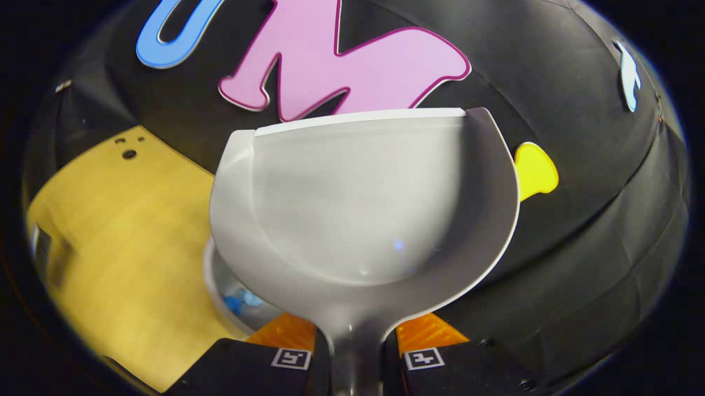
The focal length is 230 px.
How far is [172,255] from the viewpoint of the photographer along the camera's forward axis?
1.046 feet

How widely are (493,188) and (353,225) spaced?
0.323ft

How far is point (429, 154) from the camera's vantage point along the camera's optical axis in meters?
0.15

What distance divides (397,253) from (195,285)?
0.39 meters

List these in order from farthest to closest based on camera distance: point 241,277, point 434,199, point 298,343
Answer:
point 434,199, point 241,277, point 298,343

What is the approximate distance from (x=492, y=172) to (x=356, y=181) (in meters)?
0.10

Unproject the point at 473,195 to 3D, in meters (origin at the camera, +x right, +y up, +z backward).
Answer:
(0.082, 0.002, -0.136)

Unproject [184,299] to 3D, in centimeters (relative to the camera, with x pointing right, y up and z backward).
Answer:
(-30.0, -20.6, -27.1)

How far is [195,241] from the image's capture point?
377mm

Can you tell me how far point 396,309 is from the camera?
0.10 metres

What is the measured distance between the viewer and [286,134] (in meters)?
0.17

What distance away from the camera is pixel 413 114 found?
0.498ft

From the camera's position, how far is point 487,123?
0.14 metres

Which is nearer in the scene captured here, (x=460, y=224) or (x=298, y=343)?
(x=298, y=343)

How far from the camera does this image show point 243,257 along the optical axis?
122mm

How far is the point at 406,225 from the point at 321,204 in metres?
0.06

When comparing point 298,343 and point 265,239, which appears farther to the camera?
point 265,239

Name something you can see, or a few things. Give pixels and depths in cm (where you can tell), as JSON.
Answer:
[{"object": "dustpan", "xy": [363, 197], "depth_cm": 15.2}, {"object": "desk", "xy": [109, 232]}]
